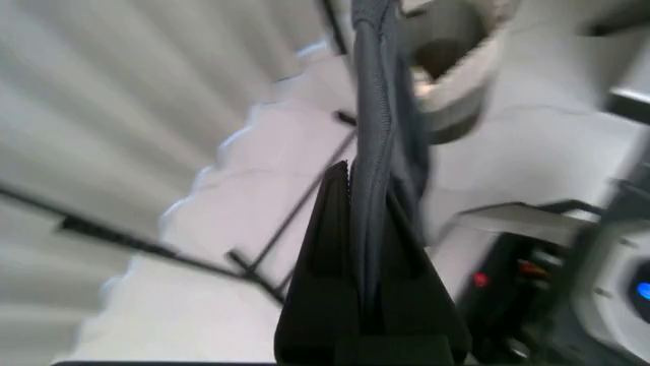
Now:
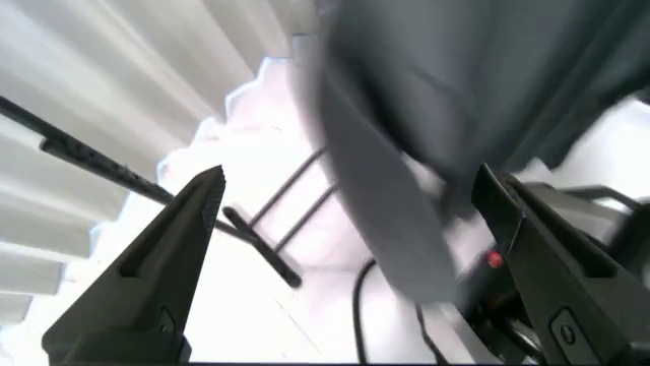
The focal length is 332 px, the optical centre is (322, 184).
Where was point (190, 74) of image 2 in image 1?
[184, 131]
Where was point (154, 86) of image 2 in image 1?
[152, 146]
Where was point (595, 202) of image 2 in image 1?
[564, 215]
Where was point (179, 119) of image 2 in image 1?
[177, 173]
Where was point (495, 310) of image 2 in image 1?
[491, 325]
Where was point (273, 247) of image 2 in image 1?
[275, 288]
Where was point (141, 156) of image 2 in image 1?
[144, 210]
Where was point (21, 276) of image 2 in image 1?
[38, 341]
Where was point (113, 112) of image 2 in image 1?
[115, 175]
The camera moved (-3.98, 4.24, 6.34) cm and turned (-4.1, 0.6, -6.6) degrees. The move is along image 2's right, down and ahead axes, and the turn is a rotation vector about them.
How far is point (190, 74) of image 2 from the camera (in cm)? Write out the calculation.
Same point in image 1: (184, 131)
Lens distortion: small
Without the rotation = (184, 131) rotated by (4.1, -0.6, 6.6) degrees = (186, 90)
Disparity in y = 90 - 74 = 16 px
Pixels from centre = 90 - 184 = -94 px
Depth = (focal length * move down - pixels from centre * move ahead) / disparity = (332 * 4.24 - (-94) * 6.34) / 16 = (1407.68 - (-595.96)) / 16 = 2003.64 / 16 = 125.2 cm
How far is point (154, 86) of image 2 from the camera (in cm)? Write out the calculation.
Same point in image 1: (152, 146)
Lens distortion: small
Without the rotation = (152, 146) rotated by (4.1, -0.6, 6.6) degrees = (152, 102)
Disparity in y = 102 - 86 = 16 px
Pixels from centre = 102 - 184 = -82 px
Depth = (focal length * move down - pixels from centre * move ahead) / disparity = (332 * 4.24 - (-82) * 6.34) / 16 = (1407.68 - (-519.88)) / 16 = 1927.56 / 16 = 120.5 cm
